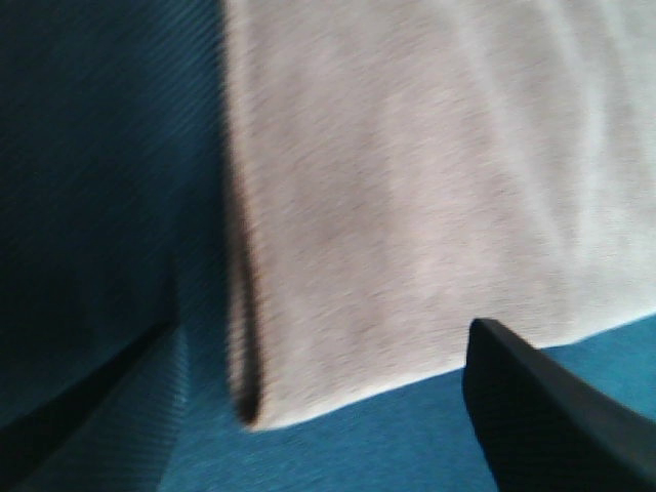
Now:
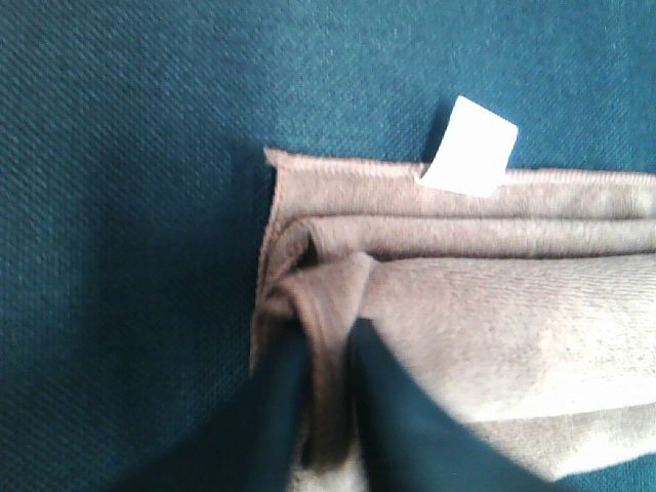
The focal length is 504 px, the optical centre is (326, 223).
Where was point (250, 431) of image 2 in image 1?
on the gripper
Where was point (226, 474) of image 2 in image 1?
on the gripper
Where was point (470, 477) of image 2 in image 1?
on the gripper
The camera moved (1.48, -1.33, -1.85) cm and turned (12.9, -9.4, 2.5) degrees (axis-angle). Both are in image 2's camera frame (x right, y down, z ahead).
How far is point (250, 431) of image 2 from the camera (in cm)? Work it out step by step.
In image 1: it moves with the camera, so can't triangulate
Depth ≈ 7.6 cm
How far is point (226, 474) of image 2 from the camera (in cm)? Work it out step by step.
In image 1: it moves with the camera, so can't triangulate
Depth ≈ 6.3 cm
